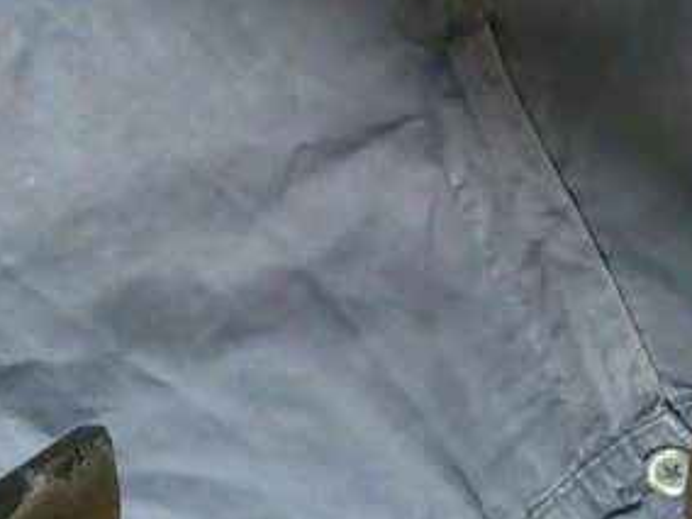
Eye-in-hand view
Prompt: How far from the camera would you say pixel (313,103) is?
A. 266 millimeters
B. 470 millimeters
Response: A.

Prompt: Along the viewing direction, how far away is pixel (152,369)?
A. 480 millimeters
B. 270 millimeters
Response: B.

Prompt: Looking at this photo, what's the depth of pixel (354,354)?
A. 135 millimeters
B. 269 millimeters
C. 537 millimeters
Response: B.

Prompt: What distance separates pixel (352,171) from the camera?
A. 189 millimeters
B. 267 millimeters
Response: B.

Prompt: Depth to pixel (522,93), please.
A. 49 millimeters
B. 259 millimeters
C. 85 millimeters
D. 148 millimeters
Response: B.

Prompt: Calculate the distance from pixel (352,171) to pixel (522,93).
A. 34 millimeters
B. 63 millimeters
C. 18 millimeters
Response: B.

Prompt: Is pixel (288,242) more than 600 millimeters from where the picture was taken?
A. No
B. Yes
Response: A.

